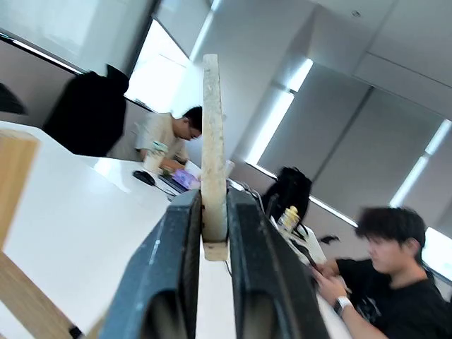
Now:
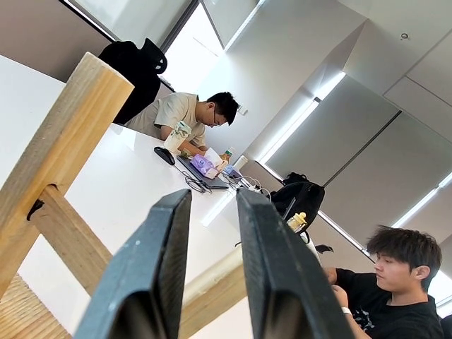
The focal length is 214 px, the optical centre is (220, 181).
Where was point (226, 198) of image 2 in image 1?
hidden
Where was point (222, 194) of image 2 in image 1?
hidden
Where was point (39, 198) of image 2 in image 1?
out of view
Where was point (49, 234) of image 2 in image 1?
out of view
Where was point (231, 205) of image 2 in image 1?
hidden
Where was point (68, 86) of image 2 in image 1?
out of view
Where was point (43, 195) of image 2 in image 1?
out of view
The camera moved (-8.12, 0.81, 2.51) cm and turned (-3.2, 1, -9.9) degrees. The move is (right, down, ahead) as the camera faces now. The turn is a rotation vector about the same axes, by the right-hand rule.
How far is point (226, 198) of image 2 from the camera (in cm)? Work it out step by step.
Same point in image 1: hidden, so can't triangulate
Depth by eye: about 106.5 cm
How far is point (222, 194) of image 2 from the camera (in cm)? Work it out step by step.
Same point in image 1: hidden, so can't triangulate
Depth by eye: about 108.4 cm
